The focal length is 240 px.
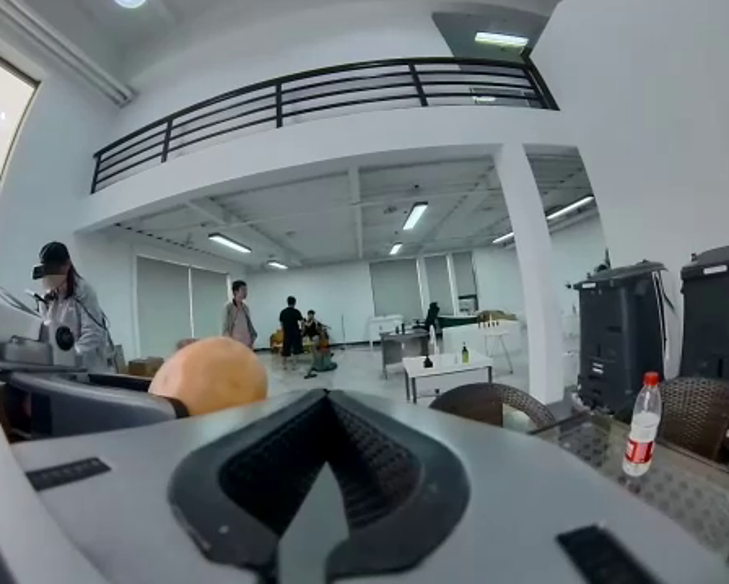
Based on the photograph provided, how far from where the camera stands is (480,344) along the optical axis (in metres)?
4.542

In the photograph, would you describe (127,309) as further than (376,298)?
No

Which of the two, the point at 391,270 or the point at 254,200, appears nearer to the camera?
the point at 254,200

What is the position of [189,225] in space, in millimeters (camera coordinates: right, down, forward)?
(-2691, -1002, 3126)

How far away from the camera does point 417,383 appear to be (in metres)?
1.903

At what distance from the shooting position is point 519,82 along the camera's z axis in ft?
6.883

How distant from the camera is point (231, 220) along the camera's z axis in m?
3.086

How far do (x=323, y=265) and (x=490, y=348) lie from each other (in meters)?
3.700

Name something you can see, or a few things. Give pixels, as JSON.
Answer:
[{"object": "food", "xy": [209, 374]}]

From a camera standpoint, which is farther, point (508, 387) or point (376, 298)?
point (376, 298)

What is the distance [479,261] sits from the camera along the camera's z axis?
537.7 centimetres

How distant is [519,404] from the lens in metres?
0.930

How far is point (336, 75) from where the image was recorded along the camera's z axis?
6.712ft

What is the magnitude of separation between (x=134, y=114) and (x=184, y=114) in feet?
4.061

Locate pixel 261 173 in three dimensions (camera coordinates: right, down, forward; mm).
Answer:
(-895, -1043, 1877)

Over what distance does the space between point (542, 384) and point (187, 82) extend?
5221 mm

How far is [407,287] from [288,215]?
3093 mm

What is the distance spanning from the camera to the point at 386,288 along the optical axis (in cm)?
538.4
